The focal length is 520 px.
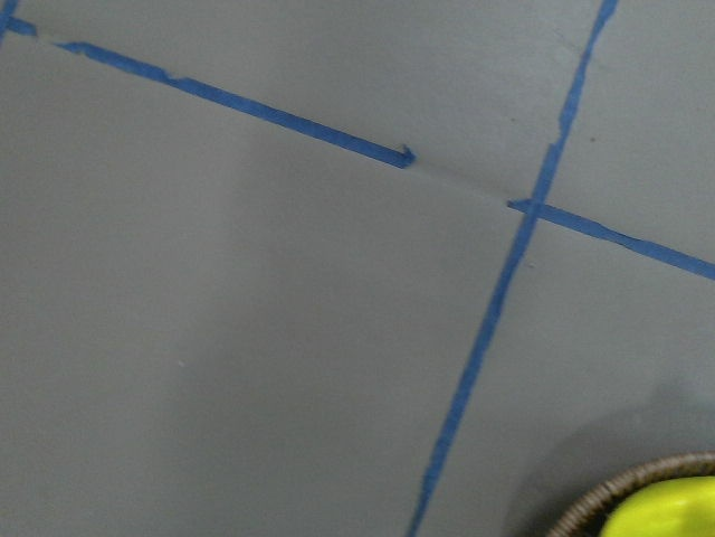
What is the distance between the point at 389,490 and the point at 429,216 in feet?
0.599

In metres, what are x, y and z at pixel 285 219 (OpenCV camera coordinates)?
(-0.050, -0.032, 0.349)

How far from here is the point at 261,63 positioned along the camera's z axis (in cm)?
35.5

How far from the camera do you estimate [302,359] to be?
0.345 meters

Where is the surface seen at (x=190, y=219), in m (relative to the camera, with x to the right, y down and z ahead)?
(-0.114, -0.032, 0.351)

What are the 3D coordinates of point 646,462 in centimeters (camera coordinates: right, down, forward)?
(18.6, 12.7, 33.4)

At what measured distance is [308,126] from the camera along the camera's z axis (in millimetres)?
351

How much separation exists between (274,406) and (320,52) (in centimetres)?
24.2

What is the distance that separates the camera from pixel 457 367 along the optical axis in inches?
13.44

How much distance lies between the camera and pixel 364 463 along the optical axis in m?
0.340

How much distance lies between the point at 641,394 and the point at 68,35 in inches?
18.06

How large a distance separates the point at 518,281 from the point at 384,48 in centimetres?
18.2

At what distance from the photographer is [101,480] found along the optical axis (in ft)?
1.131

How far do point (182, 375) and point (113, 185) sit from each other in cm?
13.8

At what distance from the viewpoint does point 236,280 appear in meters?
0.348

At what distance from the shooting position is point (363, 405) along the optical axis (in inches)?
13.47

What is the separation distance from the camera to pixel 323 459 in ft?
1.120
